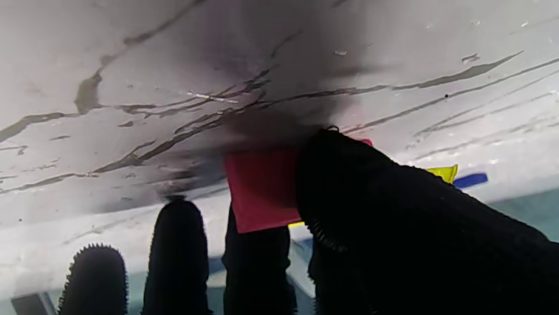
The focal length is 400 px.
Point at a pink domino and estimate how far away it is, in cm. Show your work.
Pixel: (261, 189)
Edges: (259, 152), (267, 229)
Span in pixels = √((267 − 259)² + (229 − 152)²) = 77 px
True span ≈ 1.8 cm
Depth = focal length × true span ÷ span in pixels = 400 × 1.8 ÷ 77 = 9.4 cm
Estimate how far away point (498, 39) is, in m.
0.07
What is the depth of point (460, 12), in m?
0.06
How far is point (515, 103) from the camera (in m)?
0.11
